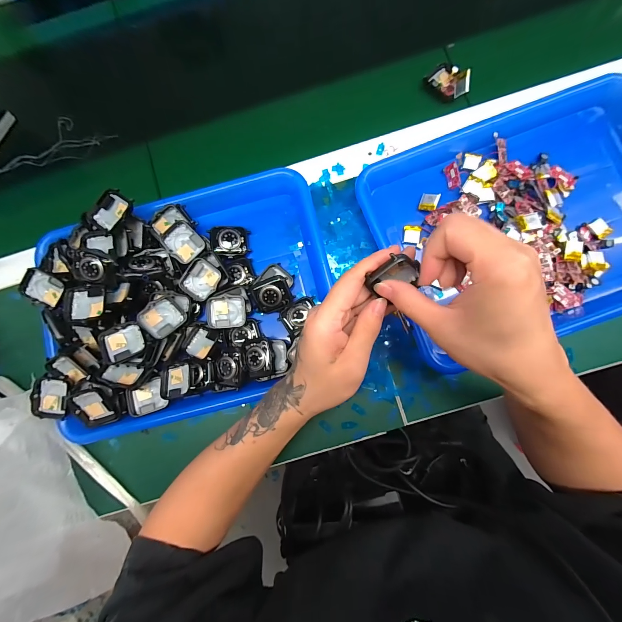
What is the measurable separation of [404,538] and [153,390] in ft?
1.018

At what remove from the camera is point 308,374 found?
0.216m

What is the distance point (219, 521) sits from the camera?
0.262 meters

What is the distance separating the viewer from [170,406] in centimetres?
31.9

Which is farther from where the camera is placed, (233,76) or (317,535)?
(233,76)

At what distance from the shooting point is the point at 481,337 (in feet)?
0.580

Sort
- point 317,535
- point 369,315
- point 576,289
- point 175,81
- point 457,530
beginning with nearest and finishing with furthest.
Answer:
point 369,315, point 457,530, point 576,289, point 317,535, point 175,81

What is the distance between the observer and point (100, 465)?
0.325m

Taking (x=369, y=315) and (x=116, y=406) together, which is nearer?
(x=369, y=315)

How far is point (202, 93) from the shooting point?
1.775 feet

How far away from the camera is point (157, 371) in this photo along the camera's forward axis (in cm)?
31.8

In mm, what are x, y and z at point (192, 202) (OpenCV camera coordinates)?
(-138, -127, 335)

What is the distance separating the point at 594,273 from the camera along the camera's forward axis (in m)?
0.315

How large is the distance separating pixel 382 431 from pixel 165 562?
234mm

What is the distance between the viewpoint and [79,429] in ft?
1.012

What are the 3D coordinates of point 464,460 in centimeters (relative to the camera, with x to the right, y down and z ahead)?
(22.0, 21.5, 40.1)

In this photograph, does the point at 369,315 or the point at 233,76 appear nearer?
the point at 369,315

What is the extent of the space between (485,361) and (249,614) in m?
0.293

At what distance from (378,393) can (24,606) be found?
0.404 meters

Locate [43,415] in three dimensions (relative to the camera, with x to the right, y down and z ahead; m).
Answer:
(-0.290, 0.114, 0.306)

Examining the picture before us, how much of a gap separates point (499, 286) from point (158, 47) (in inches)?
25.01

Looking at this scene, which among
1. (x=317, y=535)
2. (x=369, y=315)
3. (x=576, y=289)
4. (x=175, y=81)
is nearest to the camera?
(x=369, y=315)

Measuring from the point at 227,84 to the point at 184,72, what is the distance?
0.076 metres
